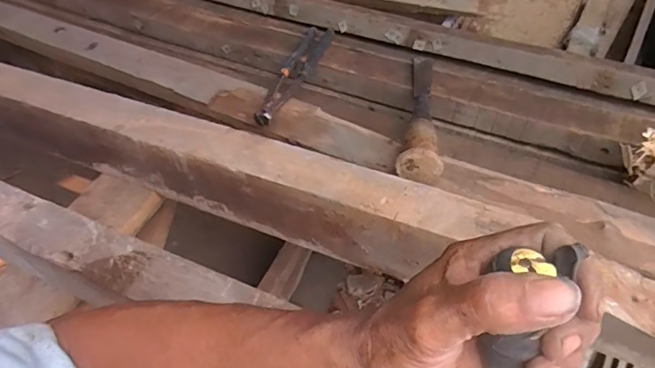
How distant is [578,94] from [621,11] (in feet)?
1.02

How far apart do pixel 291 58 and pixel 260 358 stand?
0.50 m

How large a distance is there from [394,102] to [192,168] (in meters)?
0.30

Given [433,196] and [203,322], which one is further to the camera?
[433,196]

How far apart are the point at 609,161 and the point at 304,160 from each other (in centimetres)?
36.5

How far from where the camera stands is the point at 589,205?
1.637 ft

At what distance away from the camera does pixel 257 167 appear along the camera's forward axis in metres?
0.52

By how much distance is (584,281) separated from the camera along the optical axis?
0.22m

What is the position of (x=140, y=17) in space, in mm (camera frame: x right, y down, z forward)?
(-335, -298, 834)

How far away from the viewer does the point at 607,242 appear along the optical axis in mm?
486

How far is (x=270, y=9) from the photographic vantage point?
76.7 centimetres

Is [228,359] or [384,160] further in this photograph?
[384,160]

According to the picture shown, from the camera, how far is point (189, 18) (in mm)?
820

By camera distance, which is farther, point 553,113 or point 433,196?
point 553,113

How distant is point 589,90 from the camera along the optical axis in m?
0.60

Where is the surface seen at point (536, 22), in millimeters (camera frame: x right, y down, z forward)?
(360, -279, 803)

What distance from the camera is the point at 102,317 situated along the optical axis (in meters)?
0.33

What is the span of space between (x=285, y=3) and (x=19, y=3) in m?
0.59

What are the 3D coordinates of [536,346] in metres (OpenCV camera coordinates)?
(0.101, 0.079, 0.226)

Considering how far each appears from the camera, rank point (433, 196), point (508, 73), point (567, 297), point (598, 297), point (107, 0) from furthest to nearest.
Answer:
1. point (107, 0)
2. point (508, 73)
3. point (433, 196)
4. point (598, 297)
5. point (567, 297)

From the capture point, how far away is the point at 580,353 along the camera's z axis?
22.9 cm

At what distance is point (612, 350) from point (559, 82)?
0.34 metres

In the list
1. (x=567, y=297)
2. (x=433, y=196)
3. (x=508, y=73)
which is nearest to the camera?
(x=567, y=297)
